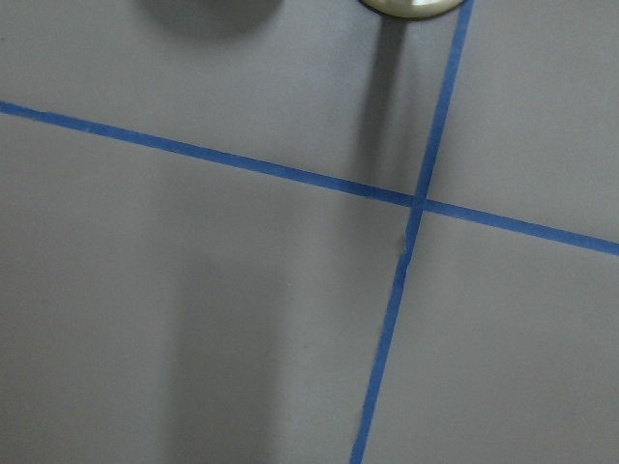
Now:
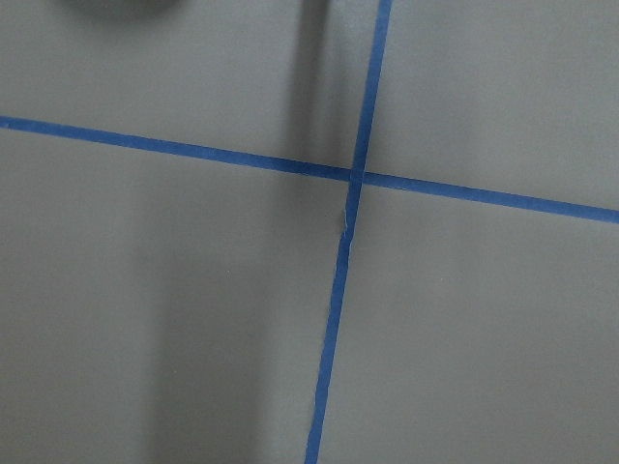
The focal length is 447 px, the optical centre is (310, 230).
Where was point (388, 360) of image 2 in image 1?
[435, 380]
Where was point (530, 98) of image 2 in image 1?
[591, 141]
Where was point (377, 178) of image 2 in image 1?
[438, 206]
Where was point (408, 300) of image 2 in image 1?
[459, 325]
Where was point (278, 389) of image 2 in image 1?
[327, 399]
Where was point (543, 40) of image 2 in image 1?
[607, 86]
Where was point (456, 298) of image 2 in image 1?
[505, 327]
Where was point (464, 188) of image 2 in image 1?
[521, 222]
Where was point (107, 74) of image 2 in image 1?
[188, 88]
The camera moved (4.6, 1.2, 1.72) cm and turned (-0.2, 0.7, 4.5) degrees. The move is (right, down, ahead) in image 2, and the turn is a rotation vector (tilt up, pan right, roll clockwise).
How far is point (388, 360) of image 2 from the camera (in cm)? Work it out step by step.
In image 1: (435, 380)
Lens distortion: small
Without the rotation = (435, 380) rotated by (0.2, -0.7, -4.5) degrees = (440, 368)
Disparity in x = 440 − 388 = 52 px
Pixels from centre = 440 − 310 = 130 px
Depth = (focal length × move right − pixels from centre × move ahead) ÷ disparity = (447 × 4.6 − 130 × 1.72) ÷ 52 = (2056.2 − 223.6) ÷ 52 = 1832.6 ÷ 52 = 35.2 cm
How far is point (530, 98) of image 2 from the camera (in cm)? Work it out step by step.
In image 1: (591, 141)
Lens distortion: small
Without the rotation = (591, 141) rotated by (0.2, -0.7, -4.5) degrees = (576, 119)
Disparity in x = 576 − 530 = 46 px
Pixels from centre = 576 − 310 = 266 px
Depth = (focal length × move right − pixels from centre × move ahead) ÷ disparity = (447 × 4.6 − 266 × 1.72) ÷ 46 = (2056.2 − 457.52) ÷ 46 = 1598.68 ÷ 46 = 34.8 cm
